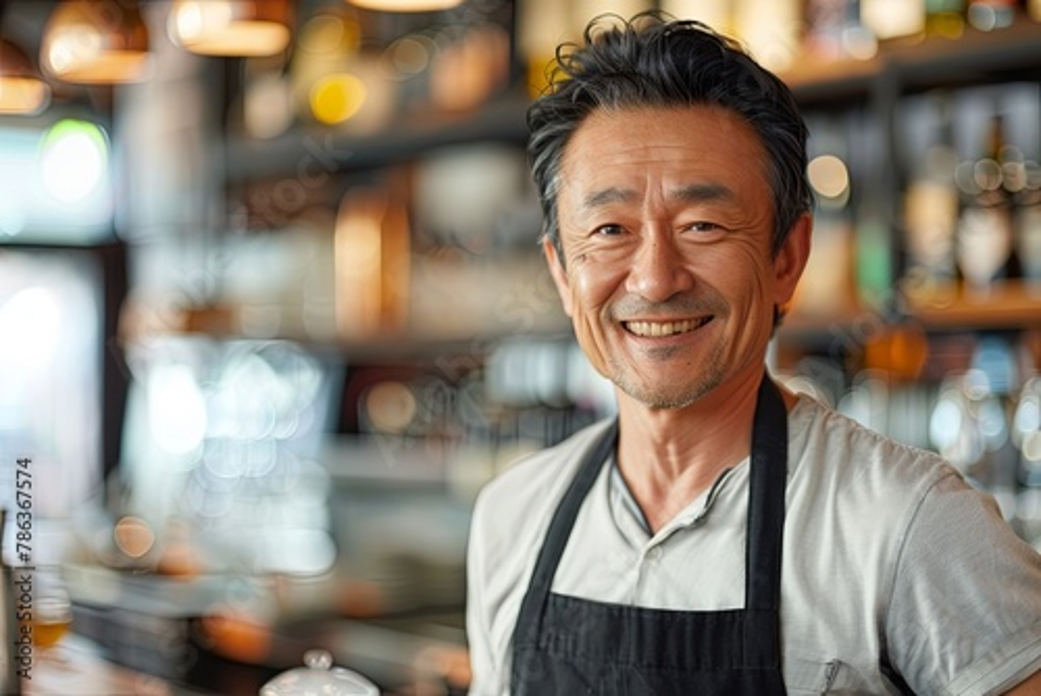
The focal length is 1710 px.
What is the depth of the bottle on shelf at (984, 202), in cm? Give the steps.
Edge pixels: (993, 115), (1004, 282)
Physical size ≈ 33.7 cm
Size in pixels = √((1004 − 993)² + (282 − 115)²) = 167 px
Distance from the camera = focal length × physical size / size in pixels = 1710 × 33.7 / 167 = 345.1 cm
